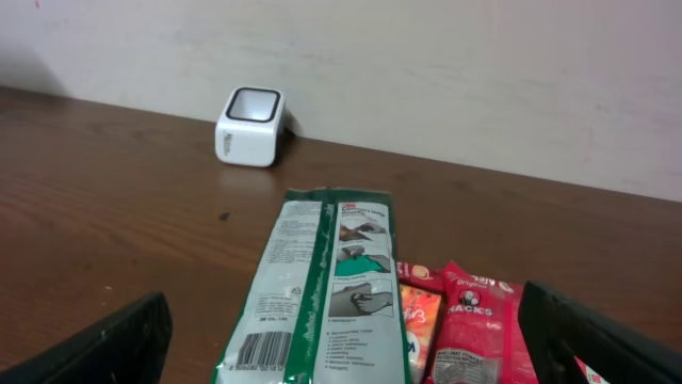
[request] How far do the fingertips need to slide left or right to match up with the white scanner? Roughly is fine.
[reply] Left: 13cm
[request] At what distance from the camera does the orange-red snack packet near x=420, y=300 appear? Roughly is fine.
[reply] Approx. 29cm
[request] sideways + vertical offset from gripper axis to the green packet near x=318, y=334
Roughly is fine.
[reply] Left: 2cm, down: 13cm
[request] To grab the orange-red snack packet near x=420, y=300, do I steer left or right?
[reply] Right
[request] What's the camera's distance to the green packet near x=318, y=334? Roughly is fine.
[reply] Approx. 25cm
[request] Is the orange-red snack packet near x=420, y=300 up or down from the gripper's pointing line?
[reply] Down
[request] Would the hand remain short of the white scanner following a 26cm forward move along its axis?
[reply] Yes
